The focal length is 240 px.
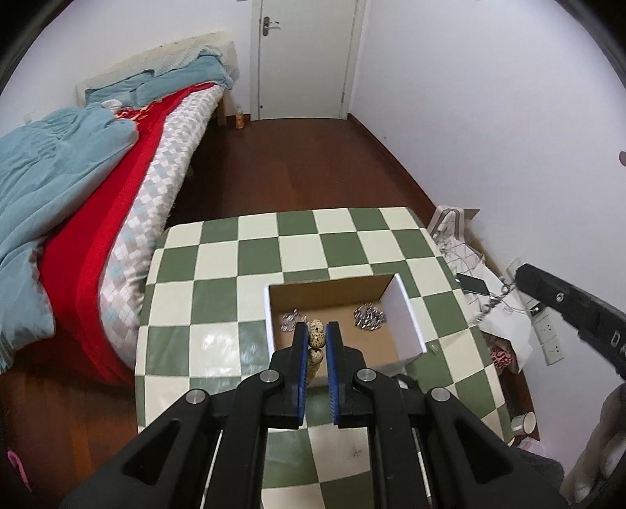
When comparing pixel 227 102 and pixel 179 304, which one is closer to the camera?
pixel 179 304

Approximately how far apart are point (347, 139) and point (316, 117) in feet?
1.78

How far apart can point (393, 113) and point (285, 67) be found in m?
1.01

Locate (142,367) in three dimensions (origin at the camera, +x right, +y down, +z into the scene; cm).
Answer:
(-24.7, 14.5, 25.4)

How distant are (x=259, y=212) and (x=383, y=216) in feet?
2.45

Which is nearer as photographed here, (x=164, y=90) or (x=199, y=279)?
(x=199, y=279)

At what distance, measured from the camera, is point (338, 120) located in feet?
6.56

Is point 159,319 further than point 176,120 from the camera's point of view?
No

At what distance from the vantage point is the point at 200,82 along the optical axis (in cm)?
113.5

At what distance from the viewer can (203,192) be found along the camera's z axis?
1158 mm

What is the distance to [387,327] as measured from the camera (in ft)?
1.09

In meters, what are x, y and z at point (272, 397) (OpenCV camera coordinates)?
(-0.014, 0.042, 0.068)

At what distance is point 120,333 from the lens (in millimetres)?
294

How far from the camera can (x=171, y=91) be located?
1.05 meters

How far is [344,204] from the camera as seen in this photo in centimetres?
119.0

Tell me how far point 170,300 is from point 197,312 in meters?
0.06

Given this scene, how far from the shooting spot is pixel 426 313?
355 millimetres
